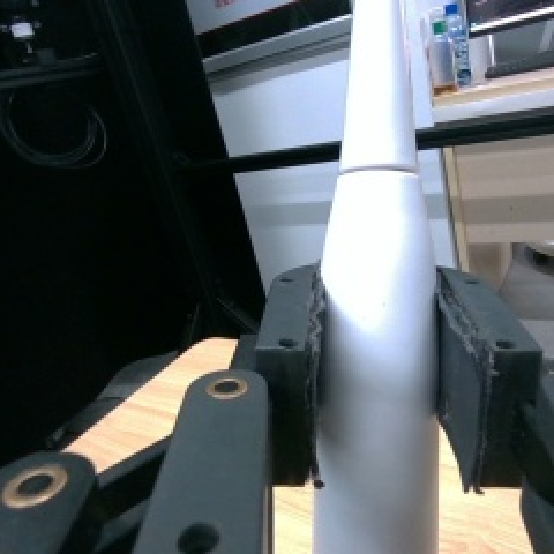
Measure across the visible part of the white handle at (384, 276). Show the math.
Real span ≈ 2.2 cm
Opposite edges: (322, 276), (435, 276)
Span in pixels = 435 - 322 = 113 px
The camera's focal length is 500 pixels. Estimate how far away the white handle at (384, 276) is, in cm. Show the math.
Depth = focal length × real span / span in pixels = 500 × 2.2 / 113 = 9.7 cm
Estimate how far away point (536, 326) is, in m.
1.45
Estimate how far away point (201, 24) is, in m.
1.50
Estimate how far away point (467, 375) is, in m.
0.08
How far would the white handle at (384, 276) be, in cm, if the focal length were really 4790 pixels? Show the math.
Depth = focal length × real span / span in pixels = 4790 × 2.2 / 113 = 93.3 cm
